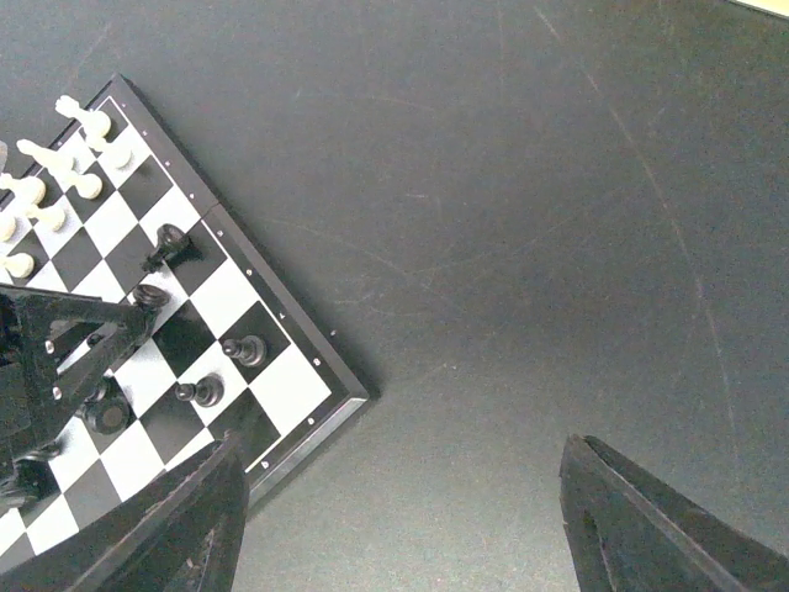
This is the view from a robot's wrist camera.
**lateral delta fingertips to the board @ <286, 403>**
Looks like 5.5 cm to the left.

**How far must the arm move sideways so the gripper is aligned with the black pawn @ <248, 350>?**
Close to 7.5 cm to the left.

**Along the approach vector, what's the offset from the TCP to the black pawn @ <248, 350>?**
Estimated 12.9 cm.

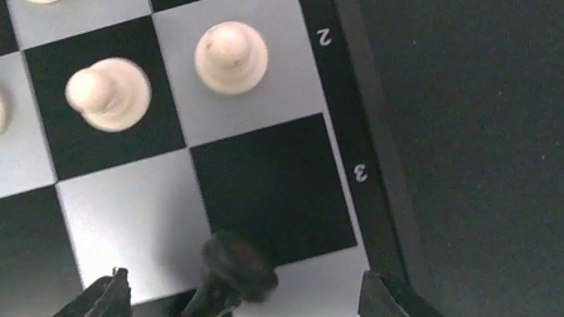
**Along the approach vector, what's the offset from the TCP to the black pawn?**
Estimated 0.6 cm.

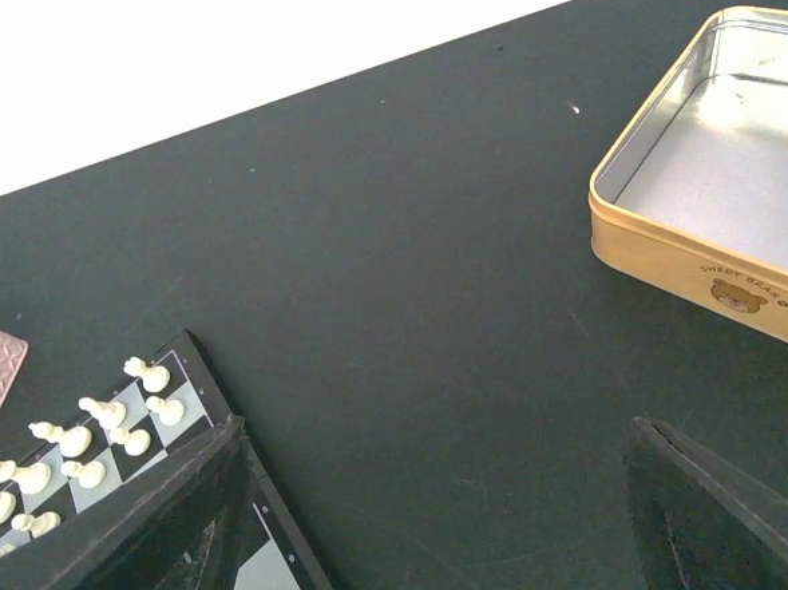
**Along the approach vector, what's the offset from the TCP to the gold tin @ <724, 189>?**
Estimated 24.7 cm.

